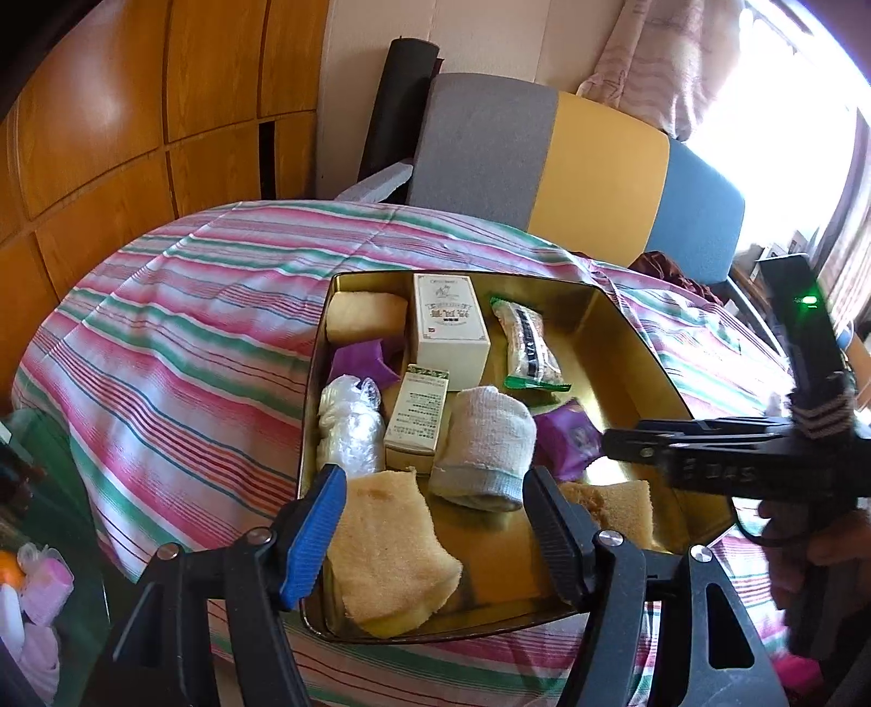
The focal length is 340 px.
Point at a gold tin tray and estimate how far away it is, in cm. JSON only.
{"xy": [625, 338], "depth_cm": 28.7}
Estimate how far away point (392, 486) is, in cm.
16.0
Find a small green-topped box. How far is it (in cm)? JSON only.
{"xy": [416, 419], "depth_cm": 20.2}
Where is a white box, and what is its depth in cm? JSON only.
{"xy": [448, 326], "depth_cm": 24.1}
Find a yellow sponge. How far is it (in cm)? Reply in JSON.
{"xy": [386, 550], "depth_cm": 13.4}
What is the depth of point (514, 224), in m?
0.901
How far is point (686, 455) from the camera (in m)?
0.115
